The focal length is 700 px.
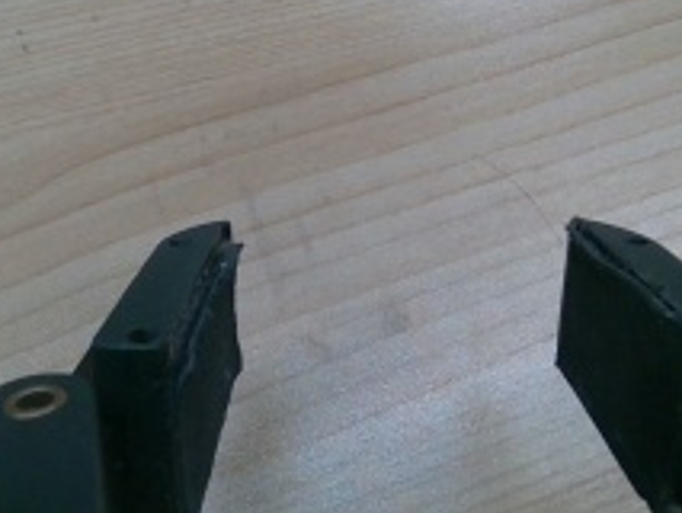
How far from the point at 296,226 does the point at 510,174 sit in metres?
0.05

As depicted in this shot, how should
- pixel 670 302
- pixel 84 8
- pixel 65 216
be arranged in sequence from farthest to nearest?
1. pixel 84 8
2. pixel 65 216
3. pixel 670 302

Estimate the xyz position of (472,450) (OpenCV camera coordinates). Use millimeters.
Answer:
(24, 35, 129)

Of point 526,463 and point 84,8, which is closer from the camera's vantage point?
point 526,463

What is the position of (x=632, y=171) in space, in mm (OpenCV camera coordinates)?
(65, -19, 156)

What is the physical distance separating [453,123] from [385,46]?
0.03 metres

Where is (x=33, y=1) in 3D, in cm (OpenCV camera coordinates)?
(-8.0, -6.7, 17.7)

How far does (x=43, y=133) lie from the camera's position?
159 millimetres

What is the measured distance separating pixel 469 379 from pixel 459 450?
0.01m

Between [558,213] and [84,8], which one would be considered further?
[84,8]

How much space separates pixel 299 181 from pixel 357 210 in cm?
1.5

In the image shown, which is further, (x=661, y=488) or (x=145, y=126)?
(x=145, y=126)

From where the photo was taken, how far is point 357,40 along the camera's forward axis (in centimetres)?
17.2

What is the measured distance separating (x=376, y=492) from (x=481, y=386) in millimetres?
28

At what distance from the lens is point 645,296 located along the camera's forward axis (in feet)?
0.26

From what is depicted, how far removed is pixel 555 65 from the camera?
0.557ft

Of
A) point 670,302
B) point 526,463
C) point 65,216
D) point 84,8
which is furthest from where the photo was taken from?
point 84,8

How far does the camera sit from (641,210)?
152 mm

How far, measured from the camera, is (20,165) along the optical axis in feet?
0.51

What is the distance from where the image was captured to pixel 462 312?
14.1 centimetres

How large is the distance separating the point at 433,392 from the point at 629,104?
86 mm

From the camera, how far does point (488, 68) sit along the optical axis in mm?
169

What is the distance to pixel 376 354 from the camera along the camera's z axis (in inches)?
5.38
